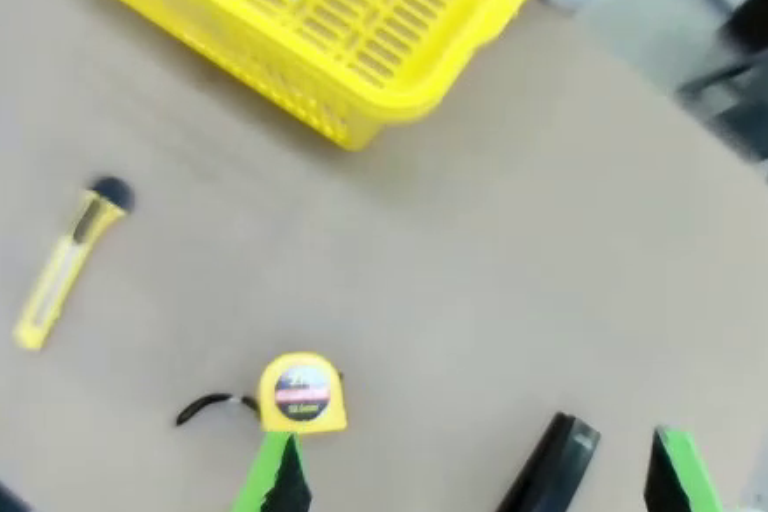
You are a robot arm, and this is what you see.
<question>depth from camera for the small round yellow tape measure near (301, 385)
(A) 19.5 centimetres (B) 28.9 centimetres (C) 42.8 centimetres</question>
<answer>(C)</answer>
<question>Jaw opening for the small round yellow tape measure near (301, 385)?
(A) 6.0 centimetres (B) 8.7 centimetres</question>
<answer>(A)</answer>
